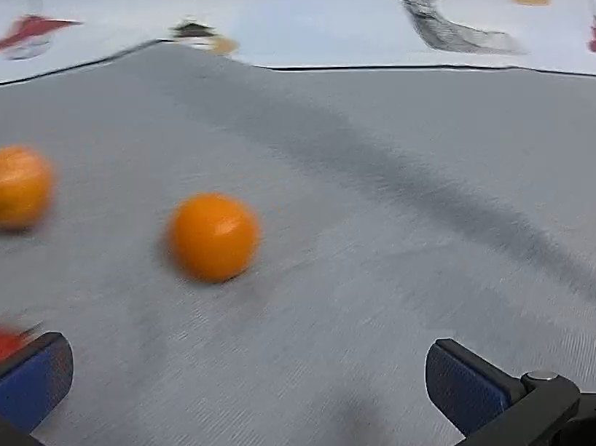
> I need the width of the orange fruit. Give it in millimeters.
38 mm
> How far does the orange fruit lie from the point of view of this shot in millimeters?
210 mm
